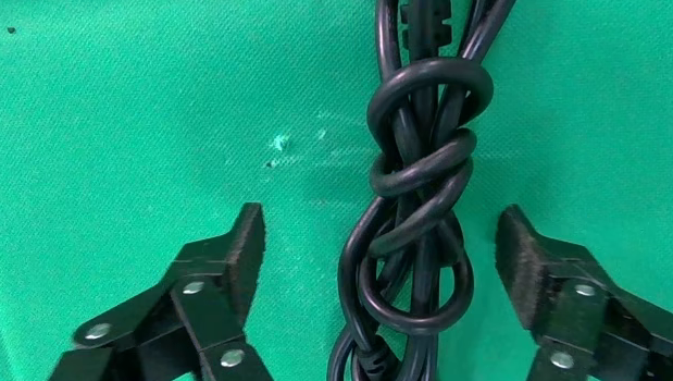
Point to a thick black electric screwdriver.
No thick black electric screwdriver in this image
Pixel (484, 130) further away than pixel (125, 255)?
No
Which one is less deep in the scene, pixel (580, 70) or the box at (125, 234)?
Box not visible
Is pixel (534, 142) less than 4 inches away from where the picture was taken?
No
